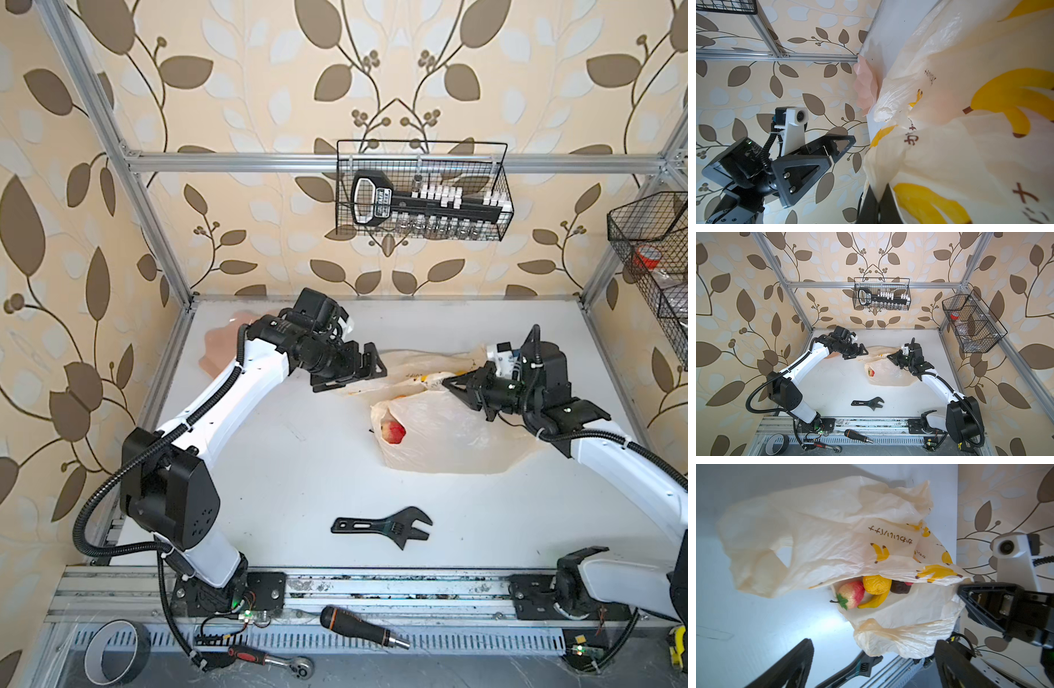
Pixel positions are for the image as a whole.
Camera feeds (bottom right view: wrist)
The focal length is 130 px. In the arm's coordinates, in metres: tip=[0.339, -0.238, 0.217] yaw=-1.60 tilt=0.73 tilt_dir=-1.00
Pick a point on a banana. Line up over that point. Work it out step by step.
Banana: at (876, 601)
Where the gripper would land: (816, 594)
Error right in the picture ≈ 0.134 m
Error up in the picture ≈ -0.030 m
Picture right, in the arm's axes = (cos(yaw), sin(yaw)) = (cos(-1.60), sin(-1.60)) = (-0.029, -1.000)
Picture up, in the arm's axes = (-sin(yaw), cos(yaw)) = (1.000, -0.029)
Move = error right × picture right + error up × picture up = 0.134 × (-0.029, -1.000) + (-0.030) × (1.000, -0.029) = (-0.034, -0.133) m
Goal = tip + move = (0.339, -0.238) + (-0.034, -0.133) = (0.305, -0.371) m
Distance to move = √((-0.034)² + (-0.133)²) = 0.137 m
Already lined up (within 0.02 m)? 0.137 ≥ 0.02, so no
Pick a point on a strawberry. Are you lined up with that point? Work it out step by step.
Strawberry: at (851, 596)
Where the gripper would land: (816, 594)
Error right in the picture ≈ 0.056 m
Error up in the picture ≈ -0.003 m
Picture right, in the arm's axes = (cos(yaw), sin(yaw)) = (cos(-1.60), sin(-1.60)) = (-0.029, -1.000)
Picture up, in the arm's axes = (-sin(yaw), cos(yaw)) = (1.000, -0.029)
Move = error right × picture right + error up × picture up = 0.056 × (-0.029, -1.000) + (-0.003) × (1.000, -0.029) = (-0.005, -0.056) m
Goal = tip + move = (0.339, -0.238) + (-0.005, -0.056) = (0.334, -0.294) m
Distance to move = √((-0.005)² + (-0.056)²) = 0.056 m
Lined up (within 0.02 m)? 0.056 ≥ 0.02, so no
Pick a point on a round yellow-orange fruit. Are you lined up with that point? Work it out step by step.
Round yellow-orange fruit: at (876, 584)
Where the gripper would land: (816, 594)
Error right in the picture ≈ 0.110 m
Error up in the picture ≈ 0.016 m
Picture right, in the arm's axes = (cos(yaw), sin(yaw)) = (cos(-1.60), sin(-1.60)) = (-0.029, -1.000)
Picture up, in the arm's axes = (-sin(yaw), cos(yaw)) = (1.000, -0.029)
Move = error right × picture right + error up × picture up = 0.110 × (-0.029, -1.000) + 0.016 × (1.000, -0.029) = (0.013, -0.110) m
Goal = tip + move = (0.339, -0.238) + (0.013, -0.110) = (0.352, -0.348) m
Distance to move = √(0.013² + (-0.110)²) = 0.111 m
Lined up (within 0.02 m)? 0.111 ≥ 0.02, so no
